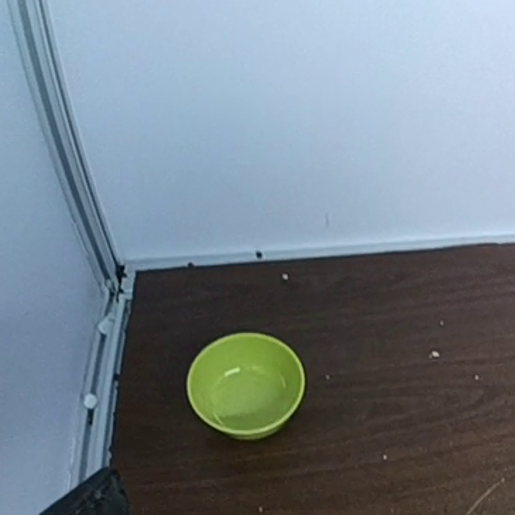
How far past the fingertips, in the pointing direction, is the green bowl at [246, 377]?
The gripper's remaining advance to be level with the green bowl at [246, 377] is 12.7 in.
Could you work out how far sideways the hand must move to line up with the green bowl at [246, 377]?
The off-center distance of the green bowl at [246, 377] from the gripper centerline is 3.3 in left.
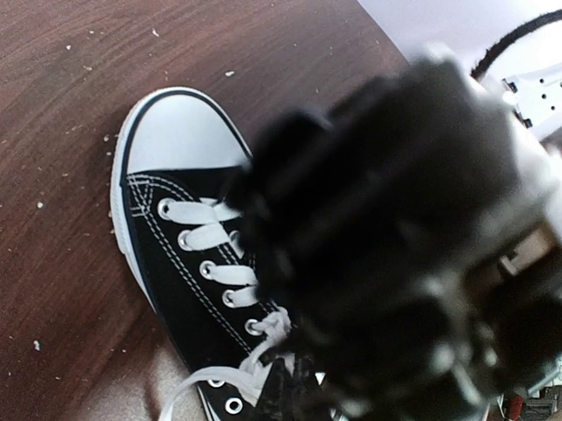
How far past the fingertips, in the pointing direction, is the shoe?
The gripper's remaining advance to be level with the shoe is 2.9 in.
Could you work out how far sideways the hand must move to line up with the shoe?
The off-center distance of the shoe from the gripper centerline is 2.1 in left.
